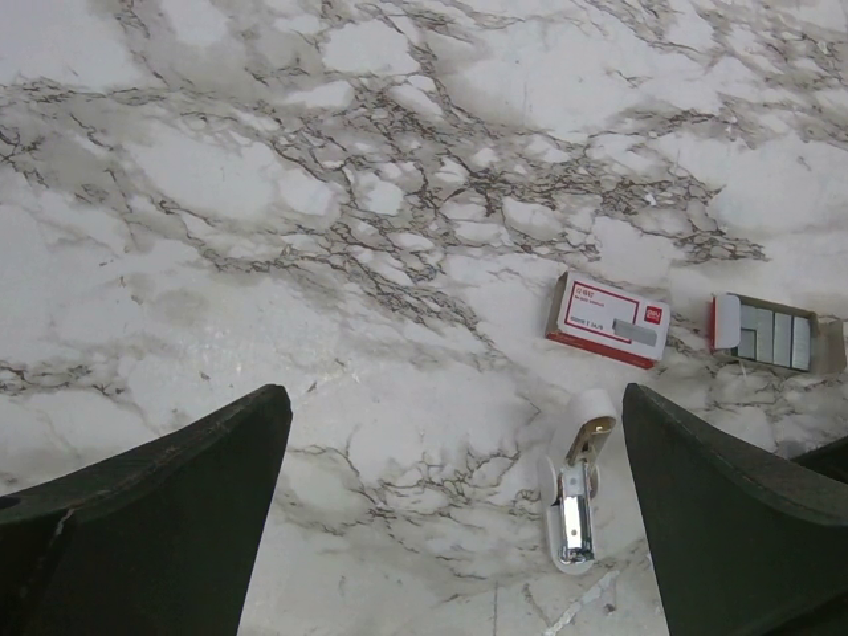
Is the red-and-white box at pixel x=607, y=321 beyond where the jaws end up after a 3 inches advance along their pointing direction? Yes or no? Yes.
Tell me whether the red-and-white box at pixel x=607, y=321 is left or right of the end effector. right
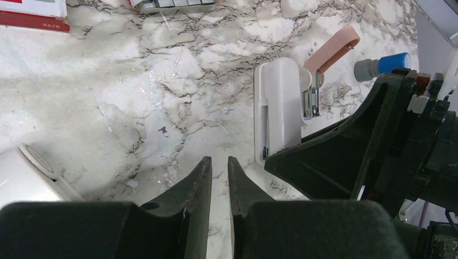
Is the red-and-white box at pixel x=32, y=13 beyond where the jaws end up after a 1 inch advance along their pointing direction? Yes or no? Yes.
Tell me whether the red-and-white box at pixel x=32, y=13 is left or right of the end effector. left
